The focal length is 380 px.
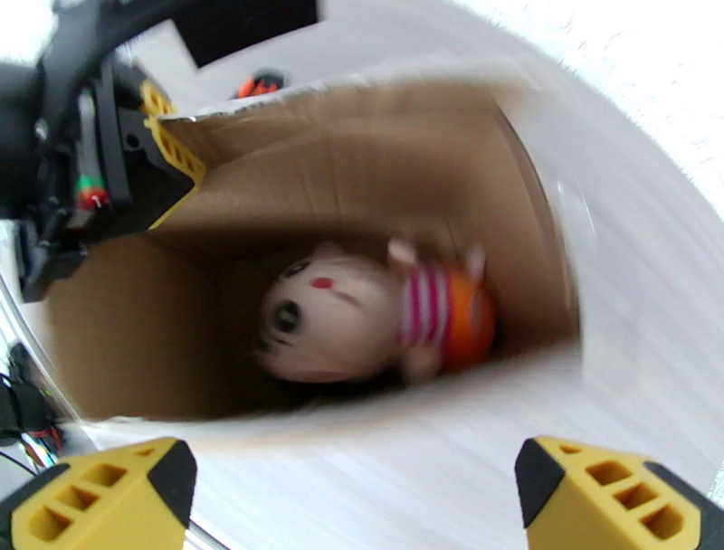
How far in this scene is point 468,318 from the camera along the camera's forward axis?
0.807ft

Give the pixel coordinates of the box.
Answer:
(363,172)

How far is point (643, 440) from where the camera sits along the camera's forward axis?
303mm

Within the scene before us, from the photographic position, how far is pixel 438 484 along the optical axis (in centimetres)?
30.9

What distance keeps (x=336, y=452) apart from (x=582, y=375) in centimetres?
25.2

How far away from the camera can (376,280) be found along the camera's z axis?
24.5cm

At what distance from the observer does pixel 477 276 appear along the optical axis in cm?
25.9

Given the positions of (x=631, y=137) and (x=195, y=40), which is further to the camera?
(x=631, y=137)

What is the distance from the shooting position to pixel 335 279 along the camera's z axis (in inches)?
9.57

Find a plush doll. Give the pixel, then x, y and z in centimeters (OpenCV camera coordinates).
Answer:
[335, 317], at (-1.4, 2.5, 23.5)

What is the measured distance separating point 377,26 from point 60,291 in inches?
17.54

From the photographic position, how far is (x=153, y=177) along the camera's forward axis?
126 mm

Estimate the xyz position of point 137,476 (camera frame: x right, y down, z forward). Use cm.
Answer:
(-4.9, 4.4, 6.4)

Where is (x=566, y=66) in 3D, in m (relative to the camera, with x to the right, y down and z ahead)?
(0.287, -0.290, 0.396)

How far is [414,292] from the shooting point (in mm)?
247

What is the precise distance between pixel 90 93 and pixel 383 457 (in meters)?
0.337

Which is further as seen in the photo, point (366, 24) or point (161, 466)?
point (366, 24)

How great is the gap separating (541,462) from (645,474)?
0.029m

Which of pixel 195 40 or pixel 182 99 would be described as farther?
pixel 182 99
